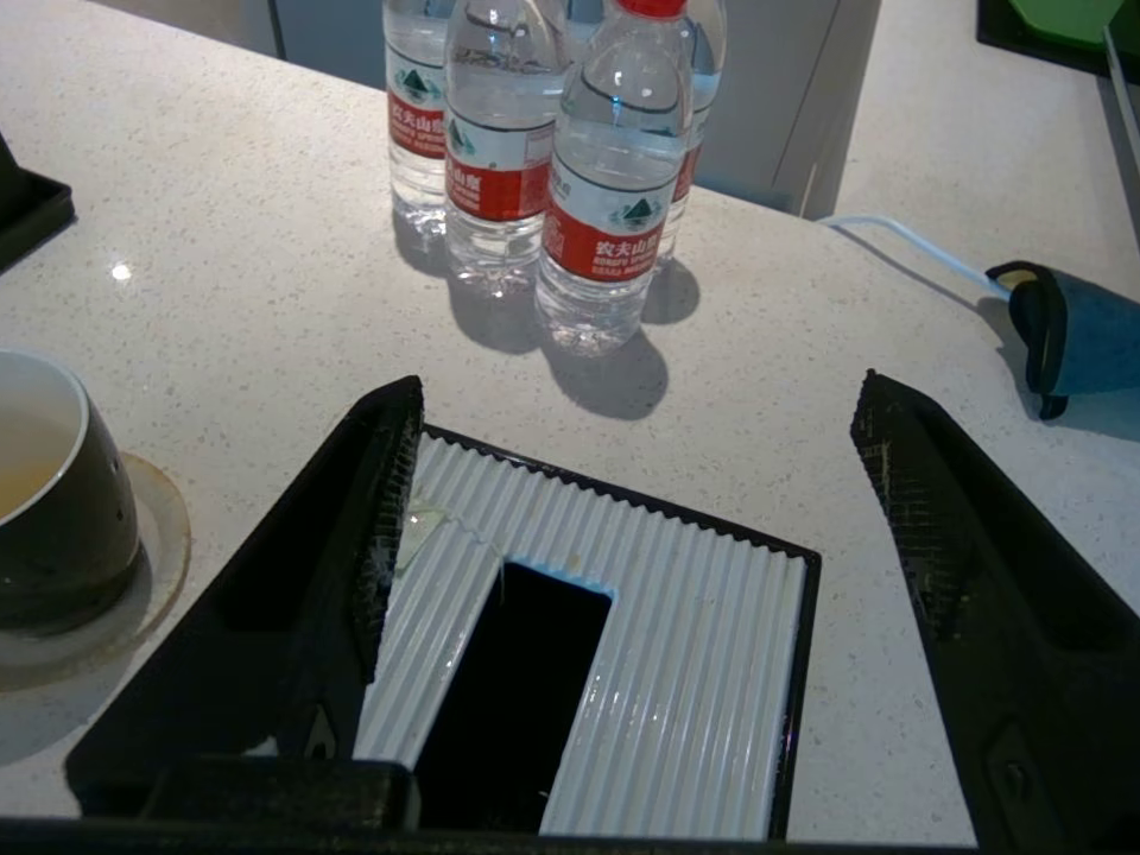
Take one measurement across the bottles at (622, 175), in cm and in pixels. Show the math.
Real size ≈ 5.9 cm
Endpoints: (551, 166), (676, 183)
Apparent size = √((676 - 551)² + (183 - 166)²) = 126 px
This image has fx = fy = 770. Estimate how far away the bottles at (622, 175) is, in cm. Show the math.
Distance = focal length · real size / apparent size = 770 · 5.9 / 126 = 36.1 cm
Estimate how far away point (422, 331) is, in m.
0.439
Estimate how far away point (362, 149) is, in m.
0.534
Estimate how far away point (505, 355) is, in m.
0.435
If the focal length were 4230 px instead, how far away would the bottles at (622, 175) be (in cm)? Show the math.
Distance = focal length · real size / apparent size = 4230 · 5.9 / 126 = 198.1 cm
